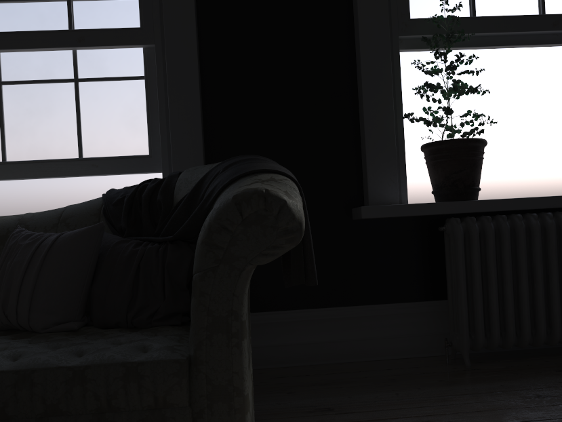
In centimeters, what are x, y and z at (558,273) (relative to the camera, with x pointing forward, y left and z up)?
(327, -153, -34)

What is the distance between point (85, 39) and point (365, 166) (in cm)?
175

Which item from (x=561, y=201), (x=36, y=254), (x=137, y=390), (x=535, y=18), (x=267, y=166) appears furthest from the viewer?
(x=535, y=18)

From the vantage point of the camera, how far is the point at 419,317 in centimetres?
358

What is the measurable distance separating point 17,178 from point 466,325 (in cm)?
264

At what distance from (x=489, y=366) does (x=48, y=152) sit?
275 centimetres

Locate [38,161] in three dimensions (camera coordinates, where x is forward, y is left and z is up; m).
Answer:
(3.46, 1.38, 0.28)

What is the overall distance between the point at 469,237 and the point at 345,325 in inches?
34.9

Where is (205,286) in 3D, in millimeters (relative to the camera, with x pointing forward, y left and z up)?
(1884, 238, -238)

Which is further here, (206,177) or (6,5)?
(6,5)

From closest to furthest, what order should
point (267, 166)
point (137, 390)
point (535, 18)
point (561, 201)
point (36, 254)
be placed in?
point (137, 390) → point (267, 166) → point (36, 254) → point (561, 201) → point (535, 18)

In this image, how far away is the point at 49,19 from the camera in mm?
3467

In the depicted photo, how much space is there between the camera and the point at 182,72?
3.44m

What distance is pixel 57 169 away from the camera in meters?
3.46

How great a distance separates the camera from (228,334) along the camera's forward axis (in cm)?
187

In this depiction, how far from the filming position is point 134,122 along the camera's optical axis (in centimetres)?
352

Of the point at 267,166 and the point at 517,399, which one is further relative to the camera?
the point at 517,399

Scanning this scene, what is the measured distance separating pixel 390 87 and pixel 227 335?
212 cm

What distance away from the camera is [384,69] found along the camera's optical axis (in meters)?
3.50

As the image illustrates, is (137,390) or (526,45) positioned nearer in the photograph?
(137,390)

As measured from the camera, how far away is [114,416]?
1.86 meters

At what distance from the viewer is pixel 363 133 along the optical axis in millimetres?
3515

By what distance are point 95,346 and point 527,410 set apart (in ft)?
5.72
